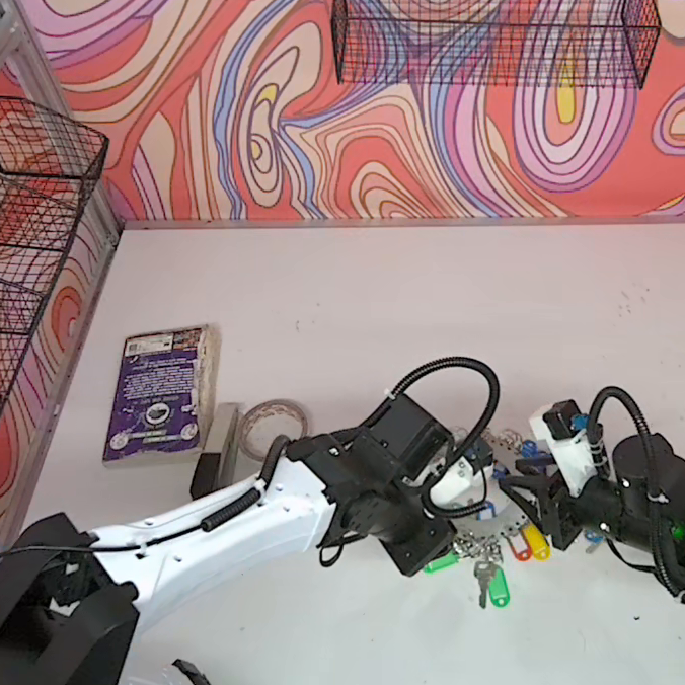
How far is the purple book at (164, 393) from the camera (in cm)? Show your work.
True size ~ 14.0 cm
Edges: (114, 390), (214, 396)
Apparent size = sqrt((214 - 114)**2 + (396 - 390)**2) = 100 px
Focal length ~ 740 px
Depth = focal length * true size / apparent size = 740 * 14.0 / 100 = 103.6 cm
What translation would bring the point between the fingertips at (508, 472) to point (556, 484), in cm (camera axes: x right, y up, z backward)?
4.2, 0.8, 8.8
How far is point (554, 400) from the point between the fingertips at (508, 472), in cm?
12.8
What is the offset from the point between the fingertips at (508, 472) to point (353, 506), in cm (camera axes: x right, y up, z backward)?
-14.9, 3.4, 25.5
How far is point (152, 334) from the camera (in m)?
1.057
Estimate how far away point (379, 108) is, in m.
1.118
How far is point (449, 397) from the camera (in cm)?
72.3
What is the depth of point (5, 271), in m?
0.938
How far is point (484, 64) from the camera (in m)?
1.078
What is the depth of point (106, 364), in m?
1.077
